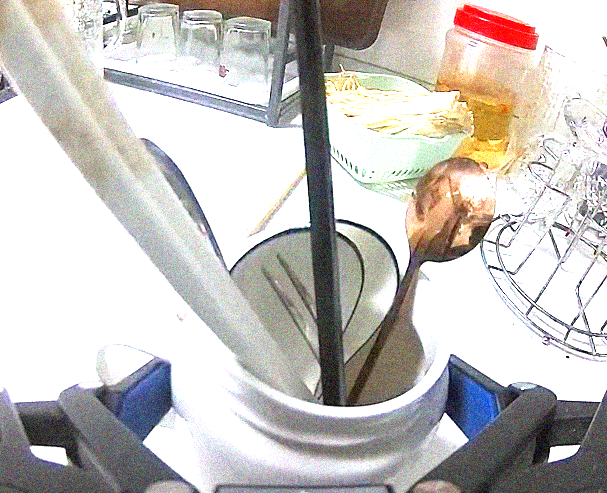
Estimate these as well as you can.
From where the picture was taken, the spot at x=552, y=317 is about 291 mm away.
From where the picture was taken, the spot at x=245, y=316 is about 86 mm away.
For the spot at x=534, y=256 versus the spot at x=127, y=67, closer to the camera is the spot at x=534, y=256.
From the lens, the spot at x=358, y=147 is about 365 mm away.
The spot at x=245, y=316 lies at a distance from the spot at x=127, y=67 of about 527 mm.
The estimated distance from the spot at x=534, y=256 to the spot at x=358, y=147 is 178 mm.
